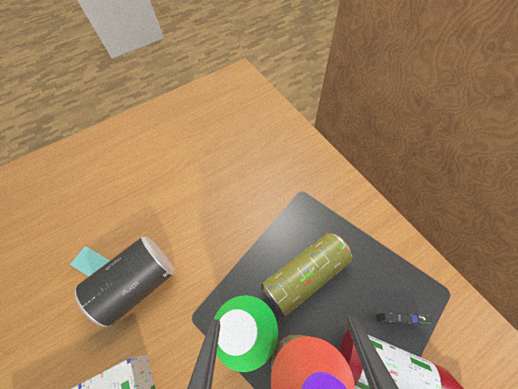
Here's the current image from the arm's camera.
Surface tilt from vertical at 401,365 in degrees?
67
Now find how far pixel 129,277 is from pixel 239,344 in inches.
8.8
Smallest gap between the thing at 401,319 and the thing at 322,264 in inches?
2.9
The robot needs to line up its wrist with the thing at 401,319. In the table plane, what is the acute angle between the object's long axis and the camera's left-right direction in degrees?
3
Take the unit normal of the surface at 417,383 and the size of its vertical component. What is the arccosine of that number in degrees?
3
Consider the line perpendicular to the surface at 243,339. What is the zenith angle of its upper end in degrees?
0
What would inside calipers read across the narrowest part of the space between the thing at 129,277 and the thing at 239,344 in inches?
4.3
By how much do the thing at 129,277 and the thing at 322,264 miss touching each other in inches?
5.2
